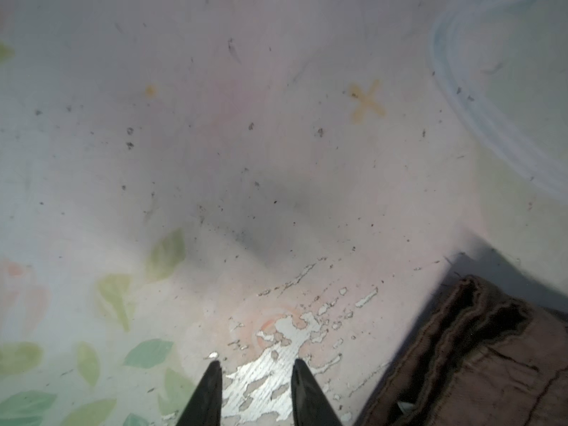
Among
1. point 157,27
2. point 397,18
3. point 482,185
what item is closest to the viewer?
point 157,27

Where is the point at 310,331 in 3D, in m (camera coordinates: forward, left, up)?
(0.146, -0.016, -0.069)

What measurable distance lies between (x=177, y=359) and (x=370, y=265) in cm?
12.6

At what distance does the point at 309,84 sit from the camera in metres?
0.134

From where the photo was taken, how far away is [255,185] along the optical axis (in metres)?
0.130

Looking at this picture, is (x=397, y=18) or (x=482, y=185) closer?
(x=397, y=18)

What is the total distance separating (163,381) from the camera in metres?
0.126

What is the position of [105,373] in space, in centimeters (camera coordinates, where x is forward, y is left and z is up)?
(11.8, 10.1, -8.4)

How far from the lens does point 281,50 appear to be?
0.129 meters

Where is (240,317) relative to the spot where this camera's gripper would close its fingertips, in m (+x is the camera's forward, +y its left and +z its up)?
(0.045, 0.014, 0.000)

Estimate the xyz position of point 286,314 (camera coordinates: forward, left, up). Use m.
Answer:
(0.141, -0.001, -0.058)

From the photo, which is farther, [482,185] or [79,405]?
[482,185]

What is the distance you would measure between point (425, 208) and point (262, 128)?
0.109 m

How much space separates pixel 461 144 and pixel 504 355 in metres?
0.113

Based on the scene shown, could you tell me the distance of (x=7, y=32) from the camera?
9.7 cm

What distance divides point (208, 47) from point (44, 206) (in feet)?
0.358

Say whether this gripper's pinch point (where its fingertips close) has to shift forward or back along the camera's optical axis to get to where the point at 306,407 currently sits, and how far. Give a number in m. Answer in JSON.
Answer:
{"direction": "back", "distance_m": 0.024}

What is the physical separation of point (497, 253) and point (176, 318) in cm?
20.8

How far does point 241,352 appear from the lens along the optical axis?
5.34 inches

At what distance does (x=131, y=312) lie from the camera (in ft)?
0.389

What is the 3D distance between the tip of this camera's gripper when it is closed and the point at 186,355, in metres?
0.063

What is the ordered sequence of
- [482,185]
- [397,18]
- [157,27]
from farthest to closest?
[482,185]
[397,18]
[157,27]

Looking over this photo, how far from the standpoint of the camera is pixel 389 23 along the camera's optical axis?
5.58 inches

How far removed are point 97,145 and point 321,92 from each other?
0.117 meters

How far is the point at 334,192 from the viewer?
142 mm

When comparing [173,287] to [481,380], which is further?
[481,380]

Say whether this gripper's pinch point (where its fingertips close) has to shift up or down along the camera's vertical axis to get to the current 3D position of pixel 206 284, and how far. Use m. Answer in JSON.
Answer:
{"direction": "up", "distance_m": 0.020}
